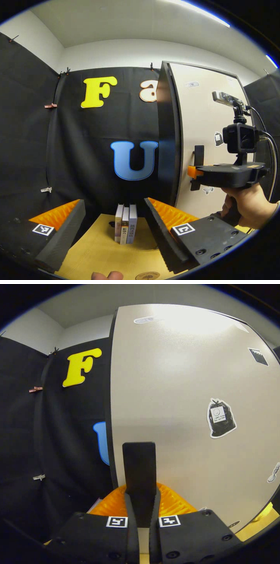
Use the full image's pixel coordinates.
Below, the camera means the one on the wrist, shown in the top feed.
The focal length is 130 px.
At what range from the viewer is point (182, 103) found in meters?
0.389

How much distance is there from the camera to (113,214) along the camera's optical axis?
0.814 m

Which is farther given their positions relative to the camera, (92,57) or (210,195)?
(92,57)

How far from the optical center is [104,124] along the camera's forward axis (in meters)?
0.847

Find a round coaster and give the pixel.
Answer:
(147, 276)

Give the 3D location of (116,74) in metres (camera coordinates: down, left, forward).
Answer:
(-0.624, 0.165, 0.903)

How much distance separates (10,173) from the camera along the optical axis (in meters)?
0.375

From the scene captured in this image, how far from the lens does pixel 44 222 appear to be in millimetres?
61

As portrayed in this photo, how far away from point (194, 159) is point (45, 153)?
946 millimetres

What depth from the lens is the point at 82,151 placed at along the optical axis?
32.26 inches

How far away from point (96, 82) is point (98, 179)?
863mm

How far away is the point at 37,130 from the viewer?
2.130 ft

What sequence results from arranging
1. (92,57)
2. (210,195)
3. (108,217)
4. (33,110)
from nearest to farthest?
(210,195) → (33,110) → (108,217) → (92,57)

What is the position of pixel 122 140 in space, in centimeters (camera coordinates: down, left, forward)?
(0.5, 11.8, 84.9)

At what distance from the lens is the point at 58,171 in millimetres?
772

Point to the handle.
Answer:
(199, 153)

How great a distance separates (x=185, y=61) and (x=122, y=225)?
1.579 meters

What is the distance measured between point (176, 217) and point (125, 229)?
1.634 feet

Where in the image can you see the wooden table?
(106, 256)

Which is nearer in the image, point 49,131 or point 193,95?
point 193,95
